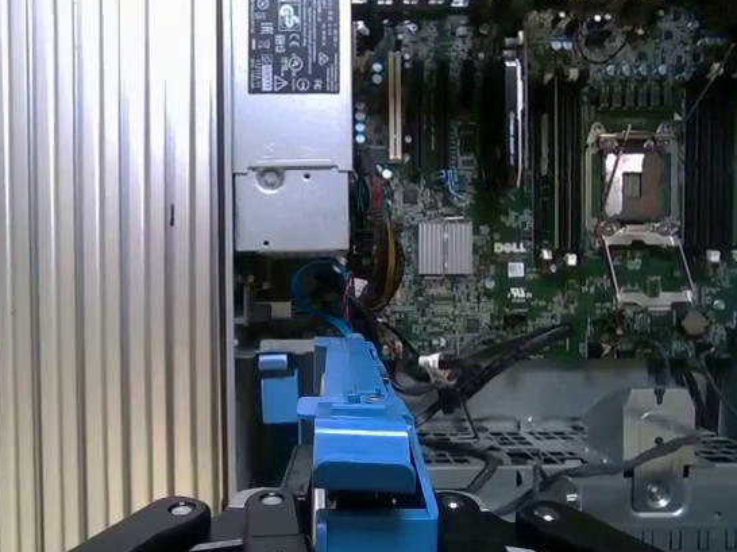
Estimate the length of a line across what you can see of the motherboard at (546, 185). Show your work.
Real size ≈ 25.3 cm
Edge pixels: (546, 8), (546, 324)
Size in pixels = 324 - 8 = 316 px
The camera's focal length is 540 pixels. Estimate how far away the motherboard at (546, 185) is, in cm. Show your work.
Distance = focal length · real size / size in pixels = 540 · 25.3 / 316 = 43.2 cm
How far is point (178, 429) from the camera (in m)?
0.463
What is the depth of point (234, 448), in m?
0.296
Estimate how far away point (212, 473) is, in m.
0.463
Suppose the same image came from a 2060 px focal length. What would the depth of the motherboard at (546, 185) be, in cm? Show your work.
Distance = focal length · real size / size in pixels = 2060 · 25.3 / 316 = 164.9 cm
